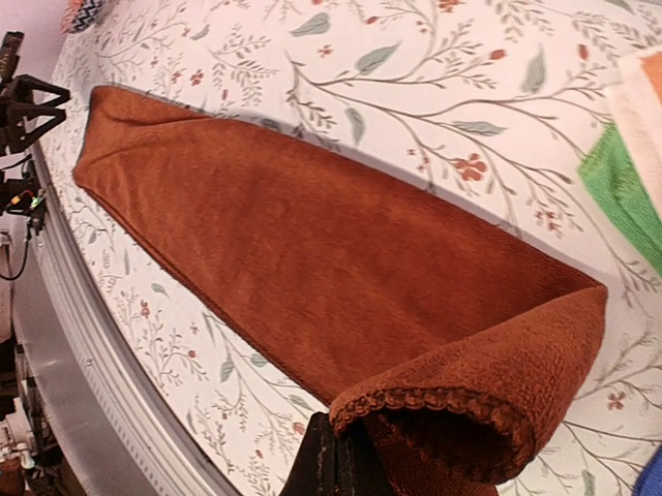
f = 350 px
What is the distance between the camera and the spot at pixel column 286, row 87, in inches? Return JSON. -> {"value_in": 9.0}
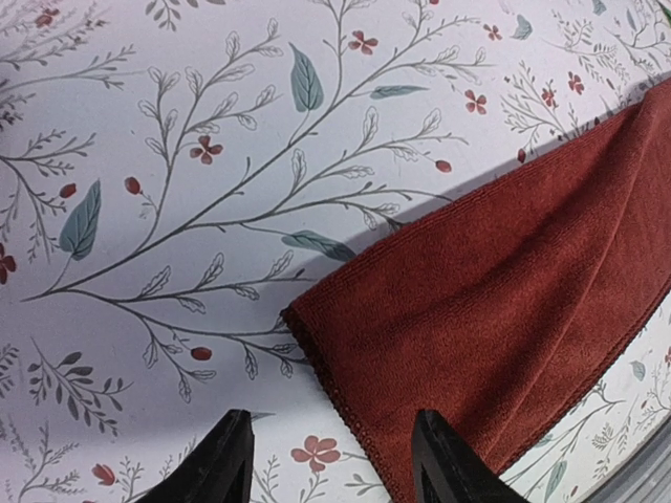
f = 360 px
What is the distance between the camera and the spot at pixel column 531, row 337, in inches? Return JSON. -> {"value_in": 5.8}
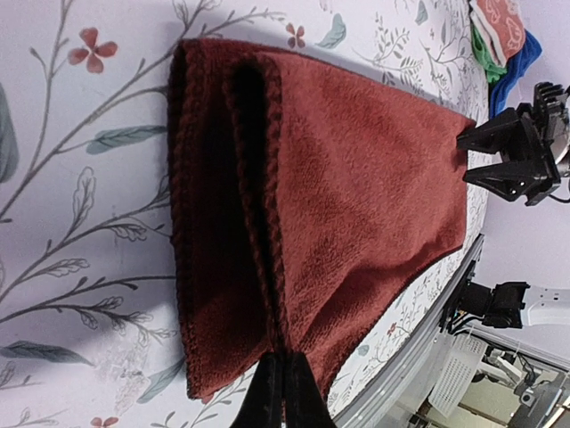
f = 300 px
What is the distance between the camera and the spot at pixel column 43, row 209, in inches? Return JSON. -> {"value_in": 2.7}
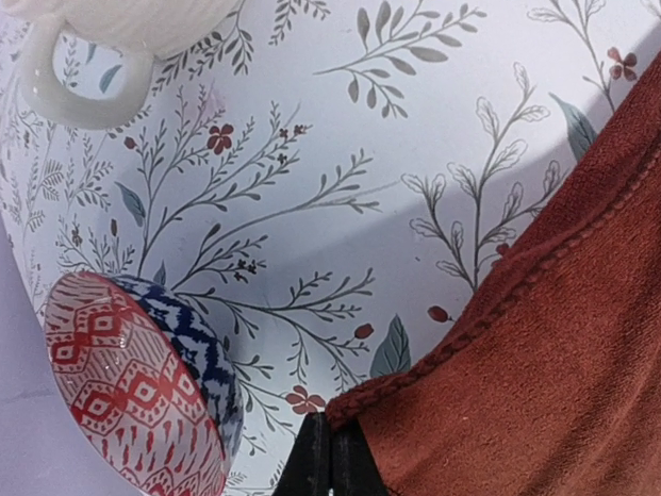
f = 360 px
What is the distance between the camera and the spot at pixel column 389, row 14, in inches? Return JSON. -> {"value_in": 4.6}
